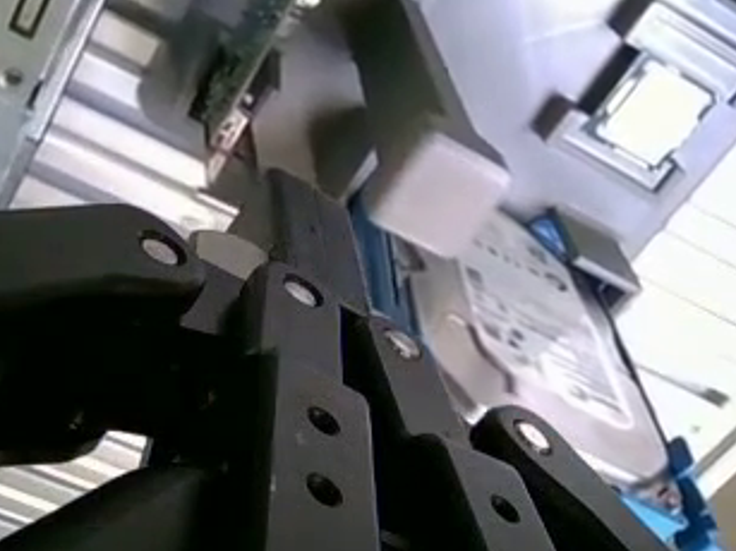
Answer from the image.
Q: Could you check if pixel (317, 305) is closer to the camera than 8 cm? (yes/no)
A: no
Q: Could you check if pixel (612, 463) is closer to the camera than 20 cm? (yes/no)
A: no
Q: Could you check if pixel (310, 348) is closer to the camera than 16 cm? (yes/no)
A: yes
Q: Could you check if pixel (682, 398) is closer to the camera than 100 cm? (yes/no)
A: yes
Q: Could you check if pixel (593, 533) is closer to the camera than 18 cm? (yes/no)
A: yes
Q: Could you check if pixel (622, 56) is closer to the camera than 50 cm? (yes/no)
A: yes
